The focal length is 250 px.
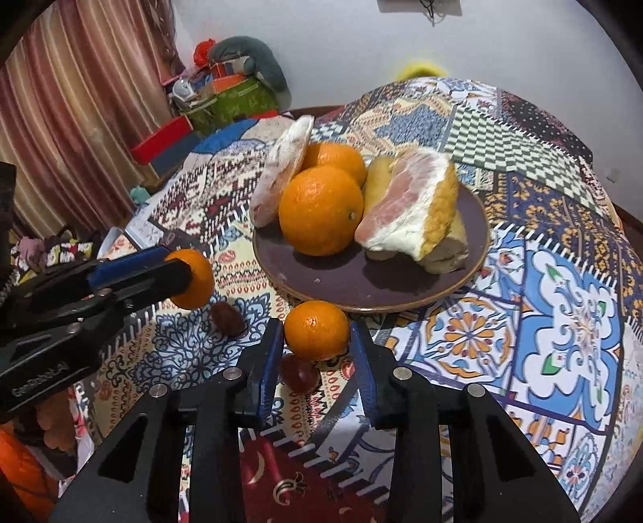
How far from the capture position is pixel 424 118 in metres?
0.296

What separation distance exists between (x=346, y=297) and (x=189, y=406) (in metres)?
0.105

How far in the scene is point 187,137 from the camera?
2.925 feet

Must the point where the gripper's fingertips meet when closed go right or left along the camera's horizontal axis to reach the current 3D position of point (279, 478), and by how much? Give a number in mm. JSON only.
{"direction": "left", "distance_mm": 19}

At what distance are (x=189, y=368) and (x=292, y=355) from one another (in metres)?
0.081

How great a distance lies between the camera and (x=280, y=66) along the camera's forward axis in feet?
3.948

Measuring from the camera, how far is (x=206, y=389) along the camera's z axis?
68mm

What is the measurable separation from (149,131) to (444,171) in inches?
73.64

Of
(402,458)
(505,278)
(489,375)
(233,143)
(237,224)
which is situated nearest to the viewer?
(402,458)

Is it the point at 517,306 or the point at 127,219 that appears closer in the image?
the point at 517,306

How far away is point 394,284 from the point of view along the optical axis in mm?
153

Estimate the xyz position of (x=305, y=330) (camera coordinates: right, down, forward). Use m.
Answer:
(-0.004, 0.029, 0.113)

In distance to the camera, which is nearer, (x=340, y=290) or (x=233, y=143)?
(x=340, y=290)

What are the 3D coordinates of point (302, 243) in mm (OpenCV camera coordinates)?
(-8, -15, 162)

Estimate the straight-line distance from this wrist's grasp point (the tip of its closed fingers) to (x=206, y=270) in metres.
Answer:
0.071

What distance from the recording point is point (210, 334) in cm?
16.5

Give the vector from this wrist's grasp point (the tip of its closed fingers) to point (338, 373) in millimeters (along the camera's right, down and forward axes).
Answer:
(12, 23, 2)

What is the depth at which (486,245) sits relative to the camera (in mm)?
139

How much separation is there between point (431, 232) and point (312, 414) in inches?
4.43

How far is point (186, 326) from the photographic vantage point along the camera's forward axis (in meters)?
0.175

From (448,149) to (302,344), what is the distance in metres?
0.306

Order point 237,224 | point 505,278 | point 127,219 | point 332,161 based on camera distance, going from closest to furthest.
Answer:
point 505,278 < point 332,161 < point 237,224 < point 127,219

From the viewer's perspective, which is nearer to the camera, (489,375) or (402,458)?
(402,458)

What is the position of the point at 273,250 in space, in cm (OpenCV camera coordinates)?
(-3.2, -1.3, 19.1)

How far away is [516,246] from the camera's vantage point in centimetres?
14.2

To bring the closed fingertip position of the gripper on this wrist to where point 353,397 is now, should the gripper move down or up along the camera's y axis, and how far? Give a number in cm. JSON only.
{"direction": "down", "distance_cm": 3.2}

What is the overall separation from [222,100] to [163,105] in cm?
55.7
